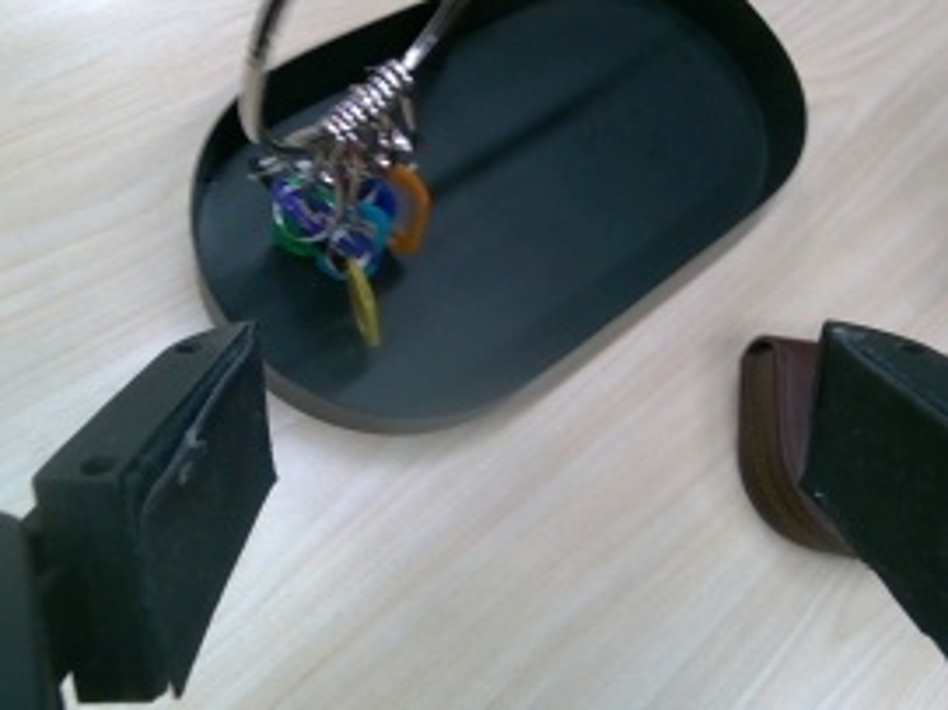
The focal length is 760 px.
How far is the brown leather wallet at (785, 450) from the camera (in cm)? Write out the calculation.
Physical span ≈ 8.3 cm
Edges: (766, 336), (801, 543)
Span in pixels = √((801 - 766)² + (543 - 336)²) = 210 px
Depth = focal length · physical span / span in pixels = 760 · 8.3 / 210 = 30.0 cm
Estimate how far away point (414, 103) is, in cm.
33.1
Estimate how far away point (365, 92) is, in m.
0.23
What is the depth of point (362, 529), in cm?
26.3
